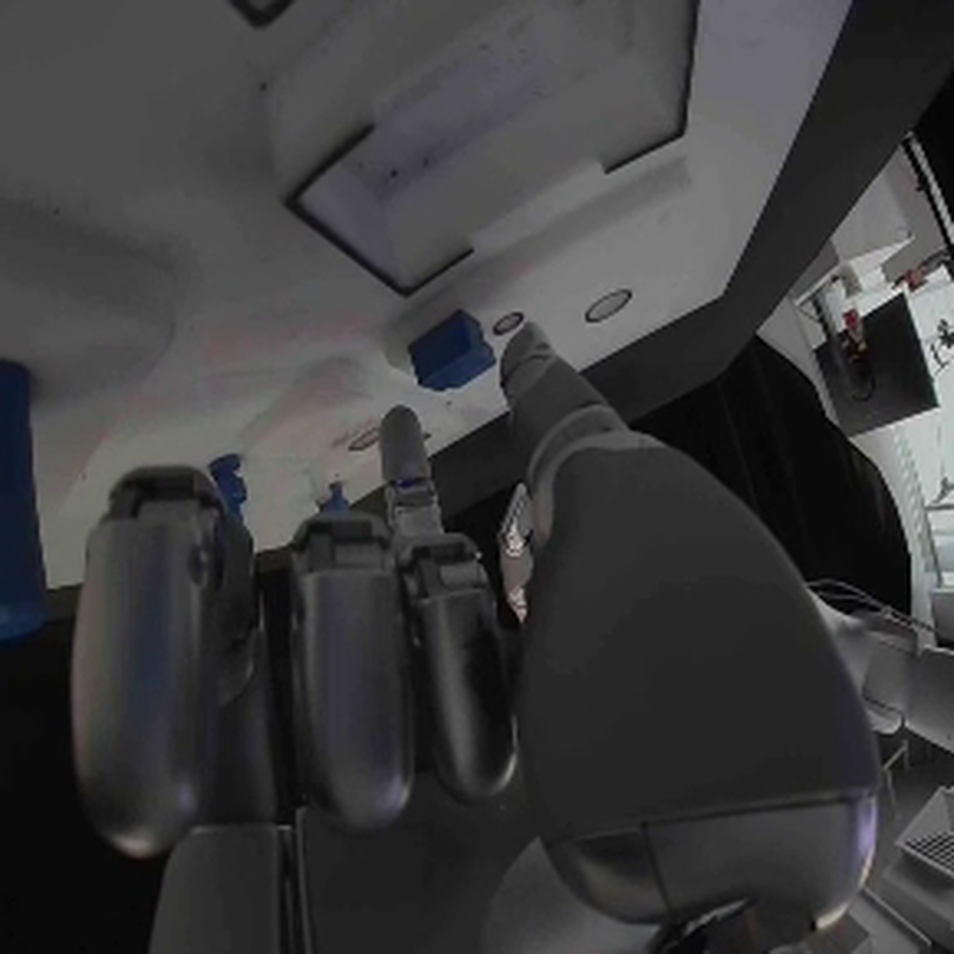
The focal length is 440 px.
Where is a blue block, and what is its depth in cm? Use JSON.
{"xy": [452, 353], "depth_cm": 14.1}
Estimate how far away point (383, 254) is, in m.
0.077
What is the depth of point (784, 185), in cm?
16.4
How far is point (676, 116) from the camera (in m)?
0.071
